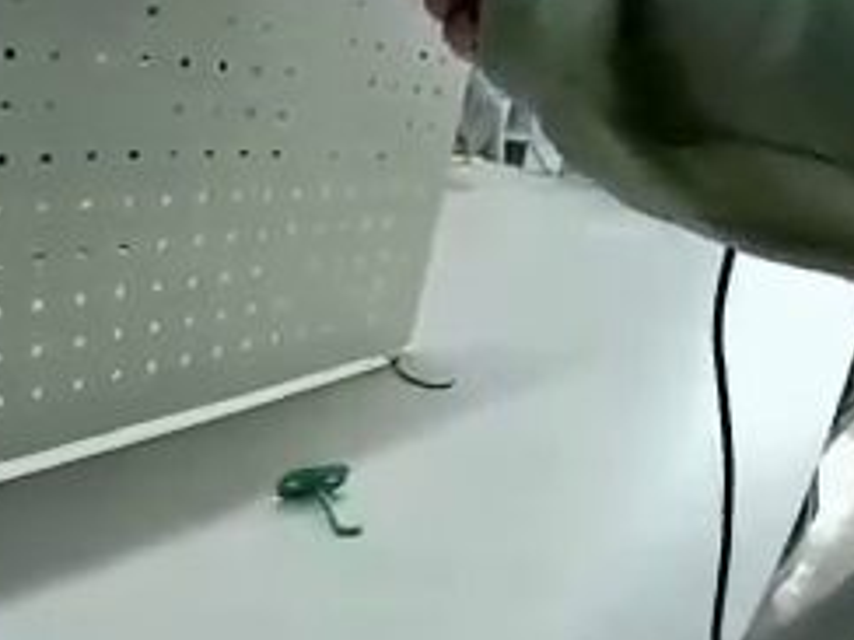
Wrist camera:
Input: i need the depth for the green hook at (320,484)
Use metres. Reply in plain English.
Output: In camera coordinates, the green hook at (320,484) has a depth of 0.425 m.
